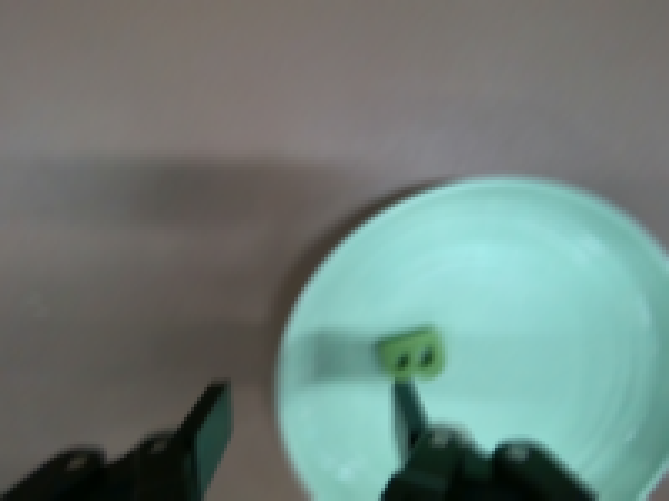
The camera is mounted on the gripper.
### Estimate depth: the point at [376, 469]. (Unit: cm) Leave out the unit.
21.3

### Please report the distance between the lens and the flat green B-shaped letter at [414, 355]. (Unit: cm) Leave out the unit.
20.0

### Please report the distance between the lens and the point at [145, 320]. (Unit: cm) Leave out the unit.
20.5

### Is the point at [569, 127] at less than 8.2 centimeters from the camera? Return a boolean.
False

